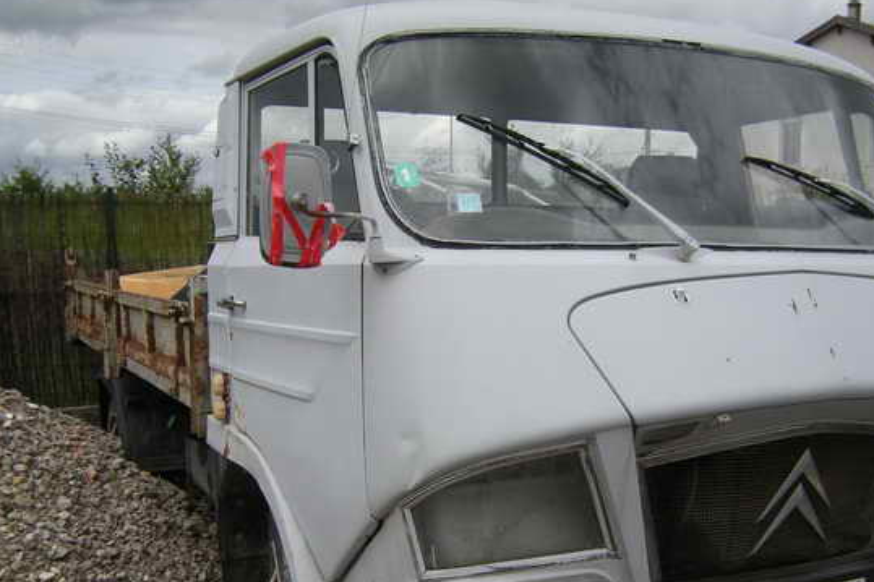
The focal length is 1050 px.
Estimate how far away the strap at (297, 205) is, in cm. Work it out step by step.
Edge pixels: (300, 143), (300, 269)
Real span ~ 26.0 cm
Apparent span = 269 - 143 = 126 px
Depth = focal length * real span / apparent span = 1050 * 26.0 / 126 = 216.7 cm
